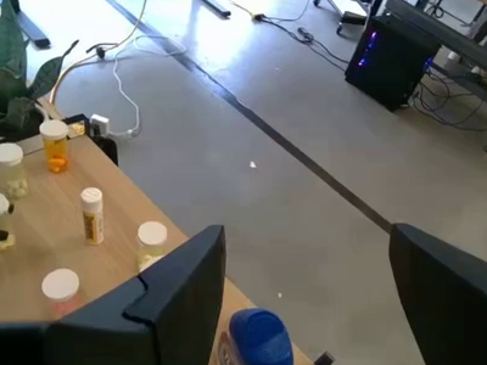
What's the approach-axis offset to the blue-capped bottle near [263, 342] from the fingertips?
14 centimeters
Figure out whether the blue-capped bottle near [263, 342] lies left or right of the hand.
left
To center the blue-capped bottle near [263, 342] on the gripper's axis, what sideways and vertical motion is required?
left: 2 centimeters and down: 17 centimeters
